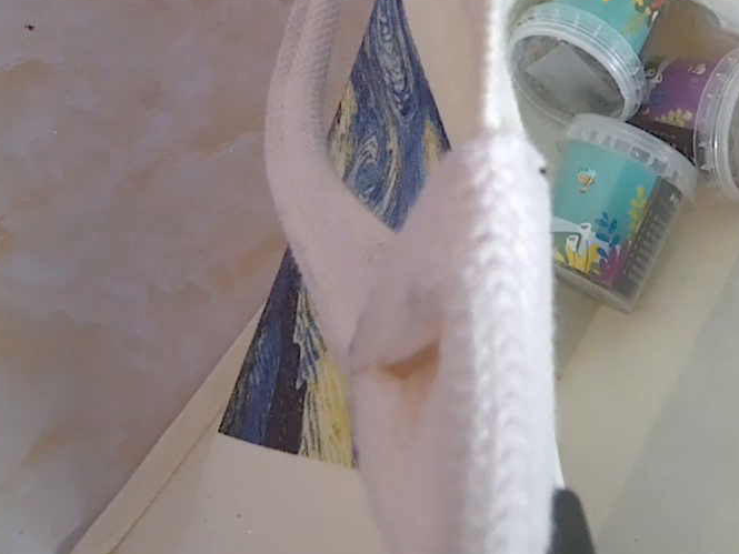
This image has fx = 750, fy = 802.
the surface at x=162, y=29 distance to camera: 33.3 centimetres
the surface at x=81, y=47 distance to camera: 32.6 centimetres
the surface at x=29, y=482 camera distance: 31.4 centimetres
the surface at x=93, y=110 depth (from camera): 32.6 centimetres
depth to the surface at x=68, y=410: 31.8 centimetres
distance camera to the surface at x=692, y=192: 34.0 centimetres
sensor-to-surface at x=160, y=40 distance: 33.3 centimetres
